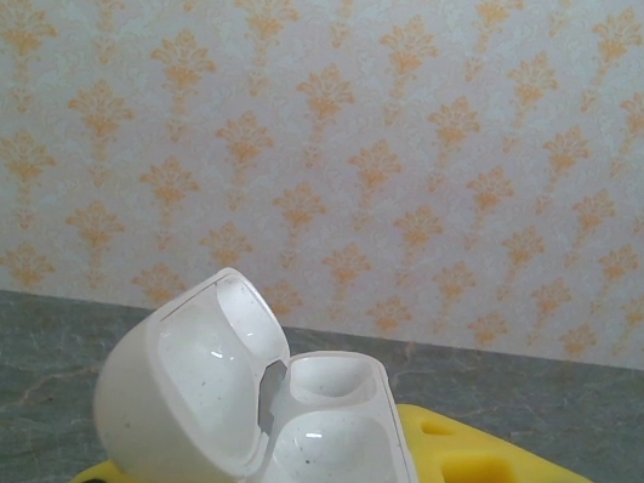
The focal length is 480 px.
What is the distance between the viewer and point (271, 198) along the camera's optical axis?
1.738ft

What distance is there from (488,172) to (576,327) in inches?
11.09

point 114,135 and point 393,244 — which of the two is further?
point 393,244

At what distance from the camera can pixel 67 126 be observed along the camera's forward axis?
475mm

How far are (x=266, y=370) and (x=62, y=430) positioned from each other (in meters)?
0.39

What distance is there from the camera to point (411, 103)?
1.655ft

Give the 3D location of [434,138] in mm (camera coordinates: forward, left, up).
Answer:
(524, -123, 112)

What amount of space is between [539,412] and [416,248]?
242 mm

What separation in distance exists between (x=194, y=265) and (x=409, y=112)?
11.57 inches

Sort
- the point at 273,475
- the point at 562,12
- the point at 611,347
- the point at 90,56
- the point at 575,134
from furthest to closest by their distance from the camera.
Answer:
the point at 611,347, the point at 575,134, the point at 562,12, the point at 90,56, the point at 273,475

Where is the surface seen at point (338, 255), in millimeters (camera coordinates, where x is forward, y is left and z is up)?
(569, -20, -17)

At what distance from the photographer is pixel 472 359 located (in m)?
0.62

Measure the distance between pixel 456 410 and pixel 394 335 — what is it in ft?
0.43

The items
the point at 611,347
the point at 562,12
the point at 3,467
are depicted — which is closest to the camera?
the point at 3,467

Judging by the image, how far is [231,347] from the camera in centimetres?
7.3

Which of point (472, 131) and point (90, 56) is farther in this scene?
point (472, 131)

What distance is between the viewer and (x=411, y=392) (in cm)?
53.5

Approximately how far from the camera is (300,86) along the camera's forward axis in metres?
0.48

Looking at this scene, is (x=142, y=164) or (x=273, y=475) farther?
(x=142, y=164)

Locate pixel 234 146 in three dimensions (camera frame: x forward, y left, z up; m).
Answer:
(0.502, 0.091, 0.099)

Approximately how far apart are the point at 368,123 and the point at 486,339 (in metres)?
0.34

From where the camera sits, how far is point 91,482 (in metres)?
0.06

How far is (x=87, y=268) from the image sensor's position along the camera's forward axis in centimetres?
53.8
